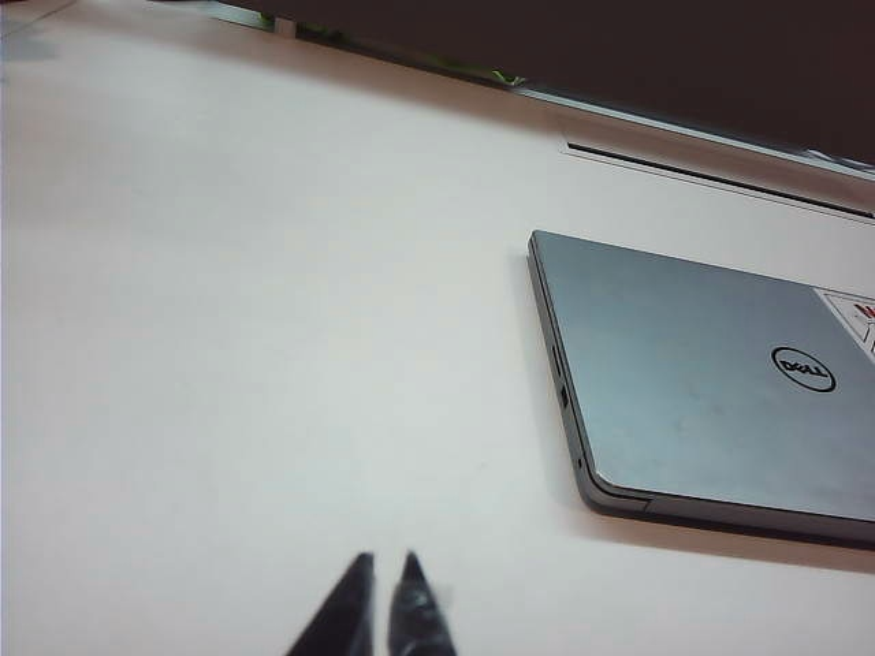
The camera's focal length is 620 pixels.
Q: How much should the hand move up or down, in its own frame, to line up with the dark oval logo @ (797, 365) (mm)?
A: 128 millimeters down
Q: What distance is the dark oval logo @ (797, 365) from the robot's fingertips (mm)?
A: 370 millimeters
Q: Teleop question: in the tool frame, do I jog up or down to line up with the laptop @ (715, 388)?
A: down
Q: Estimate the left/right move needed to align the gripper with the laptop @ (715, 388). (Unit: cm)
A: 15.6 centimeters to the right
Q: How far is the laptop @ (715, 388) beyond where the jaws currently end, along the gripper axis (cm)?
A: 22.6 centimeters
